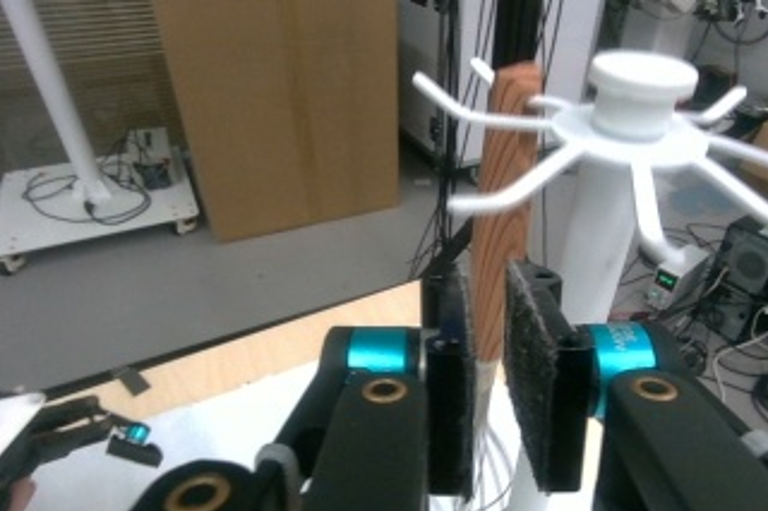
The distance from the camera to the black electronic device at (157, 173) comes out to 202 cm.
